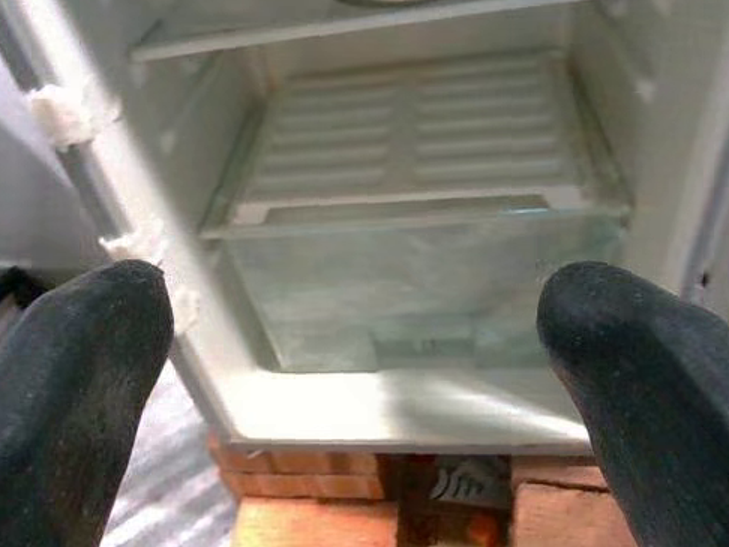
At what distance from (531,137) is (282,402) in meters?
0.393

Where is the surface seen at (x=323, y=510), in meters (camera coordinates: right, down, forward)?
(-0.054, 0.305, 0.783)

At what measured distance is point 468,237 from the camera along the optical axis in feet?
1.814

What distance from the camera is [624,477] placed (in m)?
0.083

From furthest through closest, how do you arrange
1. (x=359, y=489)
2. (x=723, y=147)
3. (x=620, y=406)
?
(x=359, y=489), (x=723, y=147), (x=620, y=406)

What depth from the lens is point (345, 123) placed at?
2.059ft

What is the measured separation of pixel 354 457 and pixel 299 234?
0.301 metres

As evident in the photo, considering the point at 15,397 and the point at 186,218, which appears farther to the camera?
the point at 186,218

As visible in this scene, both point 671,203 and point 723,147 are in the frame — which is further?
point 671,203

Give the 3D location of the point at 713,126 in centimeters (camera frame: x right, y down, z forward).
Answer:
(20.6, -8.7, 36.9)

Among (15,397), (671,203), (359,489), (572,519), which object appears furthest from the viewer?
(359,489)

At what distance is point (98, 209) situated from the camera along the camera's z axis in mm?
443

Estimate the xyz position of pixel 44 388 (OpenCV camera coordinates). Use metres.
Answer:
(-0.033, 0.012, 0.061)

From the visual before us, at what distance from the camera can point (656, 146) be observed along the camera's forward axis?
450 mm

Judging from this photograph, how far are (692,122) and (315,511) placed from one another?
62.3 cm

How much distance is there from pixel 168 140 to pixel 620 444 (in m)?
0.496

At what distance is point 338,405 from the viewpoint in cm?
68.3

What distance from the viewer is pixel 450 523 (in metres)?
0.812

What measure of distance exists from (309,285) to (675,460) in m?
0.551

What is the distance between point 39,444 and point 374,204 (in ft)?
1.619

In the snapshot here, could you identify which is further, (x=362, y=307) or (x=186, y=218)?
(x=362, y=307)

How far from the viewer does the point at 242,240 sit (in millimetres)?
572

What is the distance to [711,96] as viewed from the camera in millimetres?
365
